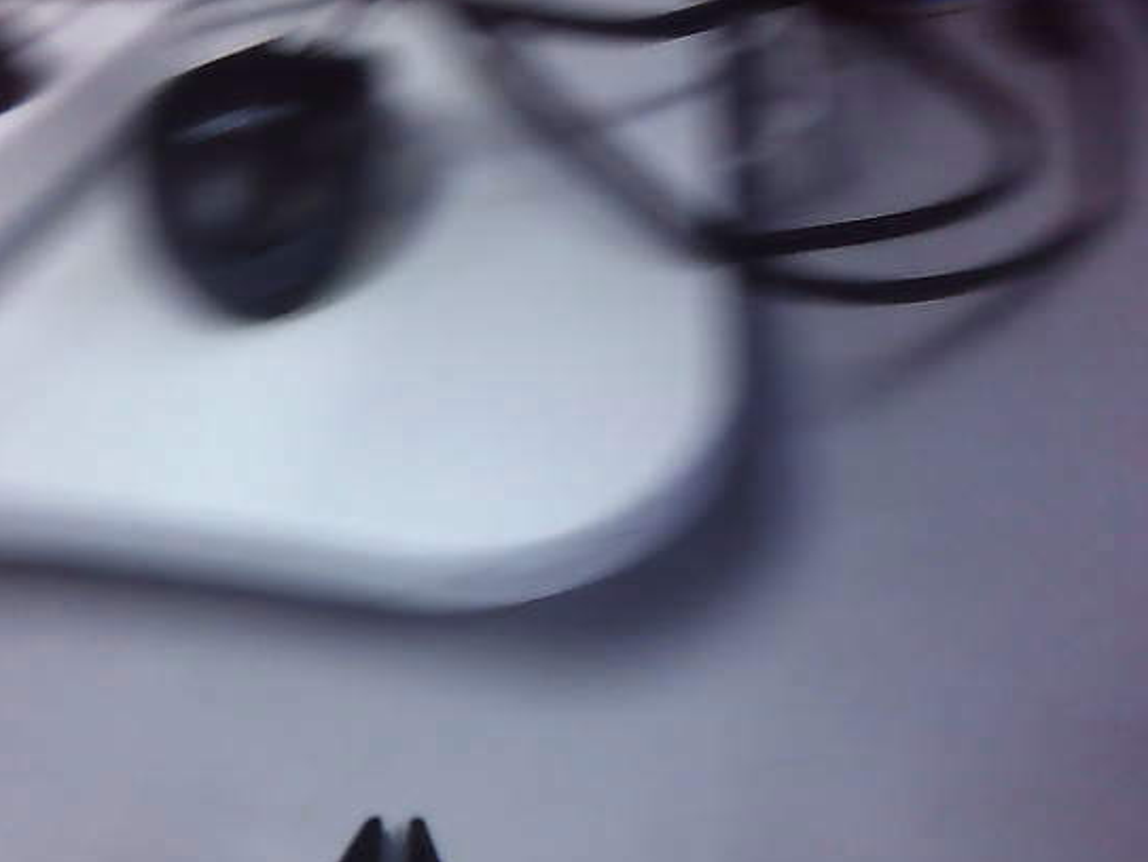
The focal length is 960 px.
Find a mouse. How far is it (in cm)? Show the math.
Position in the image: (253, 183)
Edges: (149, 212), (380, 152)
Apparent span = √((380 − 149)² + (212 − 152)²) = 239 px
Physical span ≈ 5.8 cm
Distance from the camera = focal length × physical span ÷ apparent span = 960 × 5.8 ÷ 239 = 23.3 cm
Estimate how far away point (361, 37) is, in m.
0.336
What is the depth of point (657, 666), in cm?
21.0
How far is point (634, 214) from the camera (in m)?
0.233
